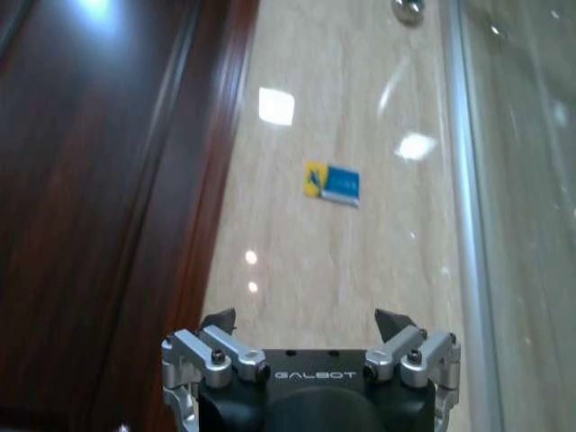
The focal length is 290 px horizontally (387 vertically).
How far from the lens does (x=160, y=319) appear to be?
1.481 ft

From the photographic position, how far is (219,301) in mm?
464

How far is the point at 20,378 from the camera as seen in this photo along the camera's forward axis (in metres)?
0.409

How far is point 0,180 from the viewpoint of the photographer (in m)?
0.424

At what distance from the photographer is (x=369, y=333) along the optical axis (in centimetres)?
49.2

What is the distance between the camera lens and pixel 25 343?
1.351 feet
